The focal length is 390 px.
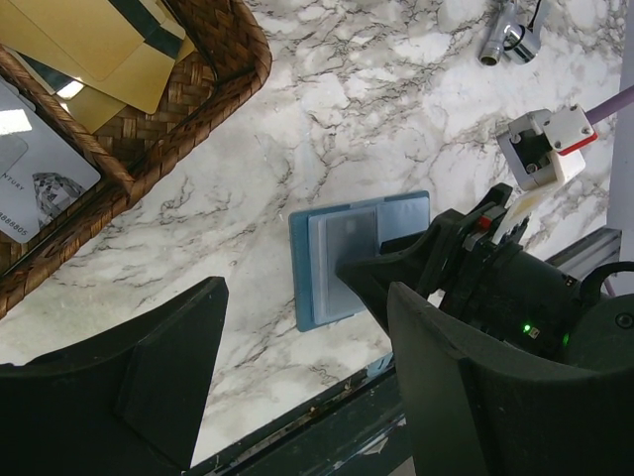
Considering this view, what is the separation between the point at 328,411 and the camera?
0.381m

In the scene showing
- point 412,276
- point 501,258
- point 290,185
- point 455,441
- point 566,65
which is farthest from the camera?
point 566,65

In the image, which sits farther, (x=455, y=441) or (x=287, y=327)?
(x=287, y=327)

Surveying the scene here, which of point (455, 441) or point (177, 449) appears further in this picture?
point (177, 449)

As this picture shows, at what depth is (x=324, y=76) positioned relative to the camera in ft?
0.988

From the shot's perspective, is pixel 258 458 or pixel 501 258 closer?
pixel 501 258

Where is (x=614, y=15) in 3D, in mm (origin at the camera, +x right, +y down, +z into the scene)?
(419, -323, 547)

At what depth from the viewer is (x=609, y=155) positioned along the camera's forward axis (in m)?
0.628

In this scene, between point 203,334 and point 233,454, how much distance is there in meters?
0.254

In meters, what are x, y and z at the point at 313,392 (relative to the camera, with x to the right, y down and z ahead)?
(-0.006, 0.138, 0.357)

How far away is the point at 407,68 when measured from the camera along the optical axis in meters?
0.347

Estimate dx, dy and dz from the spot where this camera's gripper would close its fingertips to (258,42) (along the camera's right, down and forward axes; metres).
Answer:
(-0.023, -0.116, 0.037)

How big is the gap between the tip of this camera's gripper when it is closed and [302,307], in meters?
0.180

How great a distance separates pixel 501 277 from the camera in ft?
0.784

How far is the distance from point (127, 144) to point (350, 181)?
0.176 metres

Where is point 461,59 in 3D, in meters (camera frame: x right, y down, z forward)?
(0.142, -0.183, 0.385)

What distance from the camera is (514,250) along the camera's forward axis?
24.9 centimetres

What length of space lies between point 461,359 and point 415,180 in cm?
32.3

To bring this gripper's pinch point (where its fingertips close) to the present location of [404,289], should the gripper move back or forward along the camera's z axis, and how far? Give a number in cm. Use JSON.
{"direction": "back", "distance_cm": 1.9}

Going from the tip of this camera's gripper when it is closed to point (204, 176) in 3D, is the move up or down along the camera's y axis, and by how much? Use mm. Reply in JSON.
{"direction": "up", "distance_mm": 64}

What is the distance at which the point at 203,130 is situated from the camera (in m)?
0.179

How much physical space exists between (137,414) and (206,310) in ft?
0.155

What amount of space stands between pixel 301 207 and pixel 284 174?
0.031m

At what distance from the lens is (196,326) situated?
11.5 cm

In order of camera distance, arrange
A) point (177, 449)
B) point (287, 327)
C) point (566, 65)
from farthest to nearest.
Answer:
point (566, 65)
point (287, 327)
point (177, 449)

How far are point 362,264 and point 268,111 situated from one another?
0.433ft

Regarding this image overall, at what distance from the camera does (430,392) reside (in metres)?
0.090
